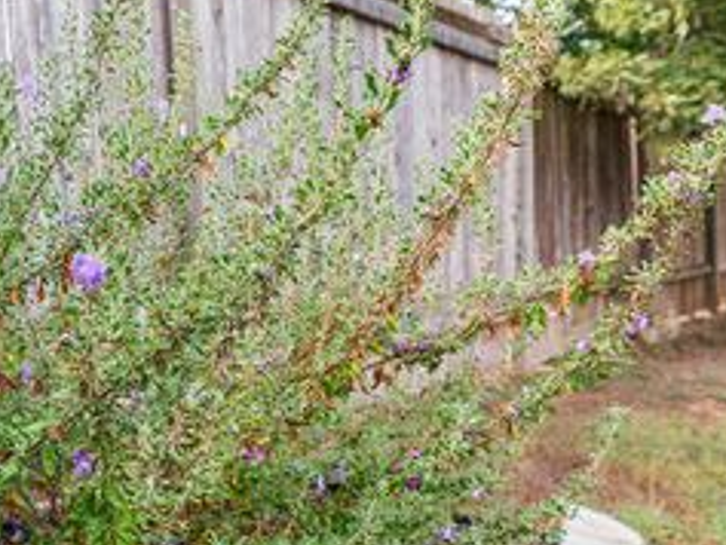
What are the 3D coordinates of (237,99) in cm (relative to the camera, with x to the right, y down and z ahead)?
(-25, -33, 163)

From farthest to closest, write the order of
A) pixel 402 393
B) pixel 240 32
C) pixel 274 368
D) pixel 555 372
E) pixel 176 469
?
pixel 240 32 → pixel 402 393 → pixel 555 372 → pixel 274 368 → pixel 176 469

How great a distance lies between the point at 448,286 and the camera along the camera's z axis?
5275mm

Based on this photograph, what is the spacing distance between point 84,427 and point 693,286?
9.38 meters

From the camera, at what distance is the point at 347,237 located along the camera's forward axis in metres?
1.95

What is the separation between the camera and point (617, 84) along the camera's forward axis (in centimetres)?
686

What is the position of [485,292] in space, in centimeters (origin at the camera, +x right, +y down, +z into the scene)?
(24, 5, 195)

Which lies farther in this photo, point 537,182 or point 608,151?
point 608,151

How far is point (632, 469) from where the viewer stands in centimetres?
433

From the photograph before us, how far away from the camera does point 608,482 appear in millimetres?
4161

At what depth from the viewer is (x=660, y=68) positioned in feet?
22.9

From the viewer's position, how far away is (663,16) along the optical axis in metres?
6.71

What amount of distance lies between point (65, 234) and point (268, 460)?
24.1 inches

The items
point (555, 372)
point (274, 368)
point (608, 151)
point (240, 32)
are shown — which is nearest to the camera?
point (274, 368)

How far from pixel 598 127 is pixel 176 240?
6.46 meters

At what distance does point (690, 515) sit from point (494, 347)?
2050 mm

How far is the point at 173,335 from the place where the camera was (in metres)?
1.25

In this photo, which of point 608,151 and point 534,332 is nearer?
point 534,332

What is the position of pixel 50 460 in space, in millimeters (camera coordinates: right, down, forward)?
(-429, 261, 1080)

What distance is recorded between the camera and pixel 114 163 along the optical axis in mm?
1691

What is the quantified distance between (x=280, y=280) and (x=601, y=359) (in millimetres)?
823

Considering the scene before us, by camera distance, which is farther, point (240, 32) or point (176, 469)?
point (240, 32)

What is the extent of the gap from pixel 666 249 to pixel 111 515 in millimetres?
1526
